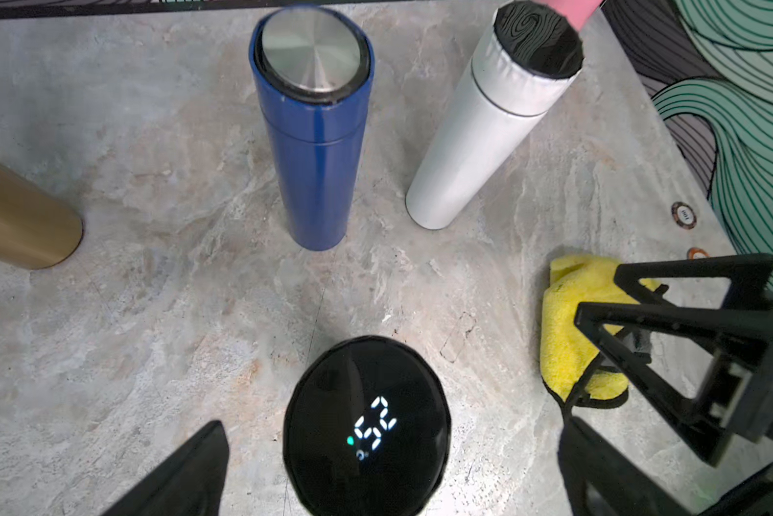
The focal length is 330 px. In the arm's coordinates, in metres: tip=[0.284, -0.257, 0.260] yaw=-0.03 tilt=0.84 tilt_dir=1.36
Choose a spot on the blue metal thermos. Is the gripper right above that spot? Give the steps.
Blue metal thermos: pixel (316, 145)
Spot straight below the gripper: (342, 389)
Offset right in the image ≈ -0.033 m
Offset up in the image ≈ 0.126 m
Image right, in the arm's axes = (cos(yaw), sin(yaw)) = (cos(-0.03), sin(-0.03)) = (1.000, -0.030)
Image up, in the arm's axes = (-sin(yaw), cos(yaw)) = (0.030, 1.000)
Move = offset right * image right + offset up * image up = -0.033 * (1.000, -0.030) + 0.126 * (0.030, 1.000) = (-0.029, 0.127) m
Goal = tip + move = (0.284, -0.257) + (-0.029, 0.127) = (0.255, -0.130) m
Length of the move = sqrt((-0.029)^2 + 0.127^2) = 0.130 m
Lined up (within 0.02 m)? 0.130 >= 0.02, so no
